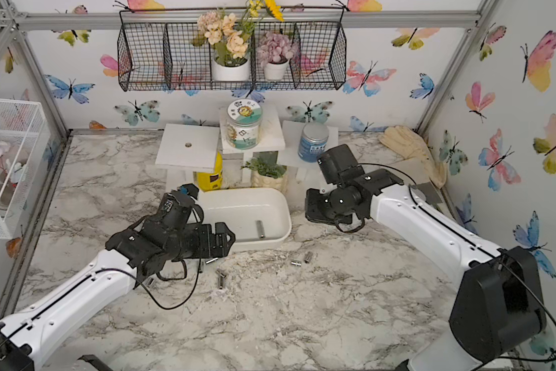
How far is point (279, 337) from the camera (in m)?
0.837
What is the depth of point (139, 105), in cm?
120.8
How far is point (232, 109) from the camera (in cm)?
84.0
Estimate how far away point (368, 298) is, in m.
0.891
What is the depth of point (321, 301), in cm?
88.7
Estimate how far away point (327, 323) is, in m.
0.854
